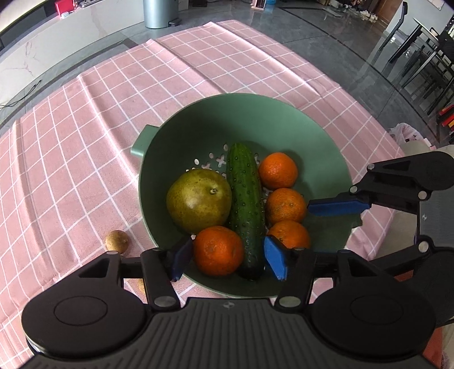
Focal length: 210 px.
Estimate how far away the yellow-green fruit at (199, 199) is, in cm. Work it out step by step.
Physical span ~ 5.8 cm
Edge pixels: (168, 211), (230, 189)
Apparent span = sqrt((230 - 168)**2 + (211 - 189)**2) = 66 px
Distance from the camera = focal length * physical span / apparent span = 210 * 5.8 / 66 = 18.5 cm
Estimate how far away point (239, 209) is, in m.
0.201
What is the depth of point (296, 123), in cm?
22.0
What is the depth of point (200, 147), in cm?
24.2
